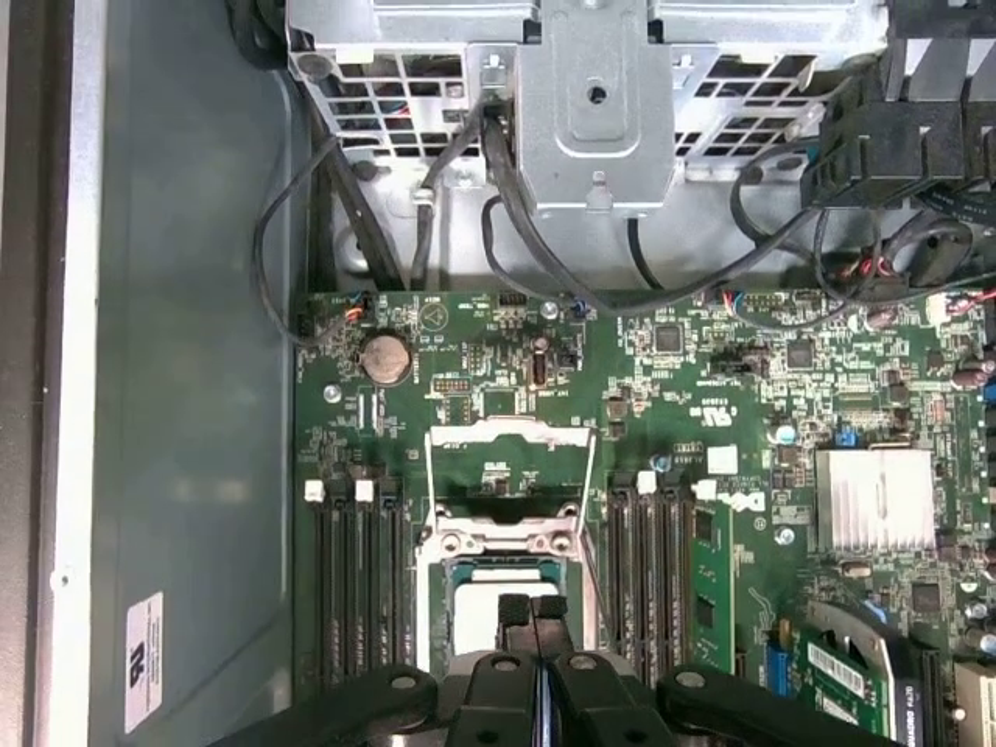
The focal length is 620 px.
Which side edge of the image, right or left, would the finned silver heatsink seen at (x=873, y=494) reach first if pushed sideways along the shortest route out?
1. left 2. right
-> 2
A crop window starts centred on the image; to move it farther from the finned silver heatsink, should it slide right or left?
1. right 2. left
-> 2
